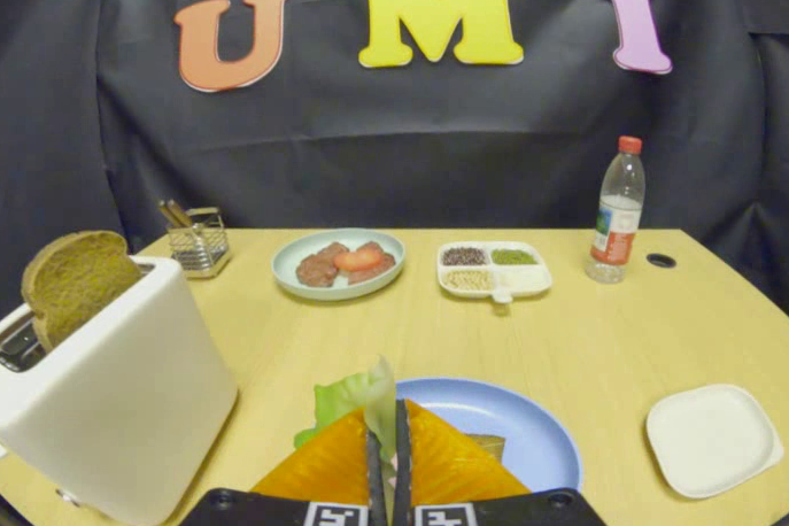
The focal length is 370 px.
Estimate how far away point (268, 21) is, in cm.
64.7
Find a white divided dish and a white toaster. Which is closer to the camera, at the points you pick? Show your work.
White divided dish: at (534, 278), depth ≈ 48.8 cm
White toaster: at (118, 408), depth ≈ 14.7 cm
Depths: 14.7 < 48.8
Closer: white toaster
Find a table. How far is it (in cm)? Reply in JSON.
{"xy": [578, 339], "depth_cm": 37.4}
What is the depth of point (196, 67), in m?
0.68
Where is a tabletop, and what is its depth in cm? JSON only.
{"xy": [660, 260], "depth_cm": 53.4}
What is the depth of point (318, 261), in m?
0.56
